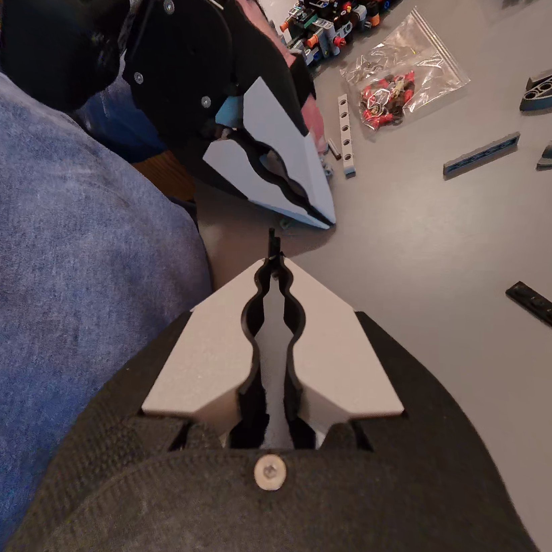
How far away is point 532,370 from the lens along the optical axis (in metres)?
0.127

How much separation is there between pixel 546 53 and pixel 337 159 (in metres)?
0.142

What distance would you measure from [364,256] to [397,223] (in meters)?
0.031

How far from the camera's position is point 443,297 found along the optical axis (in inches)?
6.17

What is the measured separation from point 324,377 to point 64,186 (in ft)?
0.678

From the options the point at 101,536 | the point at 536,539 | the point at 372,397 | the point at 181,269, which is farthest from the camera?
the point at 181,269

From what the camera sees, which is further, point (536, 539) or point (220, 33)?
point (220, 33)

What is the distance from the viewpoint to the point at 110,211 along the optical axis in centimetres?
19.4

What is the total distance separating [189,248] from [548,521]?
0.857ft

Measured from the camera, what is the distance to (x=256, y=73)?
0.155m

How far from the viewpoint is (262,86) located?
0.158 meters

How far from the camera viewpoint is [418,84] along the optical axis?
0.217 m

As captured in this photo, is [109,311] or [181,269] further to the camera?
[181,269]

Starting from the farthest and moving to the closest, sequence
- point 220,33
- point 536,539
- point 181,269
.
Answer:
point 181,269
point 220,33
point 536,539

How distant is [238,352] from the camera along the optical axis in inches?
3.07

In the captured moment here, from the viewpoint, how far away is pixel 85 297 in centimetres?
15.0

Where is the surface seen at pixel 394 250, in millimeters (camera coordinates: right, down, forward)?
(79, -16, 181)

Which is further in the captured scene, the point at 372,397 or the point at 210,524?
the point at 372,397

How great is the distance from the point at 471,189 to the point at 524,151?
34 millimetres

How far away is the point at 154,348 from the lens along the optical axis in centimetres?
7.8

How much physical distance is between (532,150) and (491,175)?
24 mm

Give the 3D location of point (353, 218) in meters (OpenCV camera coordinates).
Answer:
(0.058, -0.043, 0.205)

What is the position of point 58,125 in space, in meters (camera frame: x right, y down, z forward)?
(-0.162, -0.112, 0.204)
